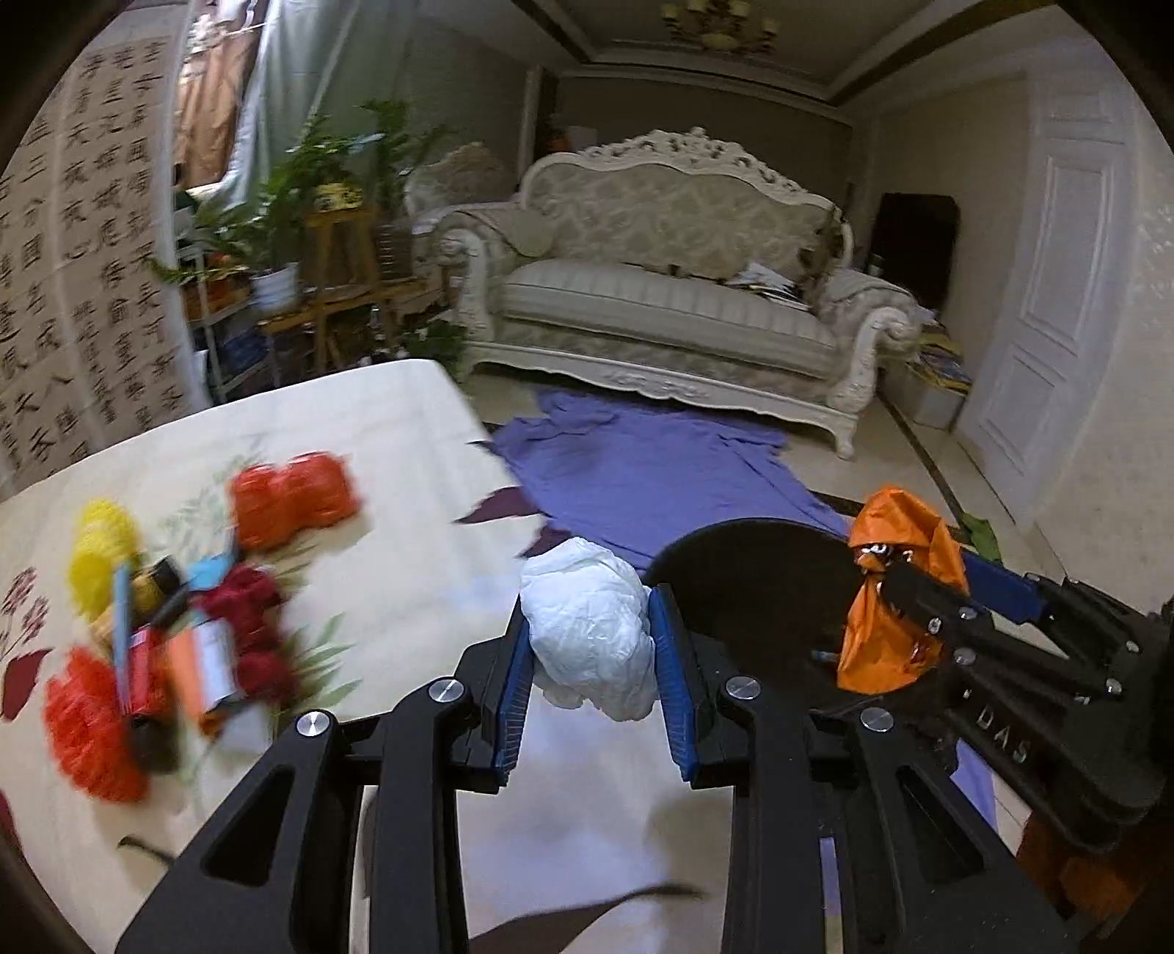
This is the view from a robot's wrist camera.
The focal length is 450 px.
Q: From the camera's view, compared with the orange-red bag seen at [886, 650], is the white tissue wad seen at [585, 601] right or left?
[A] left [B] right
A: A
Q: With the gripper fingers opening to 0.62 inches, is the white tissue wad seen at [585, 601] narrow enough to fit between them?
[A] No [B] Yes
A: A
